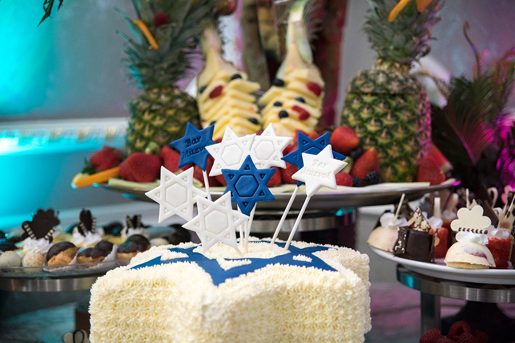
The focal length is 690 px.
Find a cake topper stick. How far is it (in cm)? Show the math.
Location: (299, 164)
Edge pixels: (270, 243), (326, 132)
Span in pixels = √((326 - 270)² + (243 - 132)²) = 124 px
Actual span ≈ 13.0 cm
Distance = focal length × actual span / span in pixels = 690 × 13.0 / 124 = 72.3 cm
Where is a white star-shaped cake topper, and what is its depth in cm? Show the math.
Location: (216, 222)
Edge pixels: (183, 224), (246, 220)
Span in pixels = √((246 - 183)² + (224 - 220)²) = 63 px
Actual span ≈ 5.8 cm
Distance = focal length × actual span / span in pixels = 690 × 5.8 / 63 = 63.5 cm
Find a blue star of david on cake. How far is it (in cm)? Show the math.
Location: (244, 269)
Edge pixels: (133, 267), (337, 270)
Span in pixels = √((337 - 133)² + (270 - 267)²) = 204 px
Actual span ≈ 19.2 cm
Distance = focal length × actual span / span in pixels = 690 × 19.2 / 204 = 64.9 cm
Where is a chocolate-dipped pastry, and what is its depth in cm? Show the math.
Location: (414, 245)
Edge pixels: (397, 239), (434, 251)
Span in pixels = √((434 - 397)² + (251 - 239)²) = 39 px
Actual span ≈ 4.4 cm
Distance = focal length × actual span / span in pixels = 690 × 4.4 / 39 = 77.8 cm
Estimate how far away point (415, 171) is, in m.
1.019
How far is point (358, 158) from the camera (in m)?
0.972
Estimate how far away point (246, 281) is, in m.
0.607
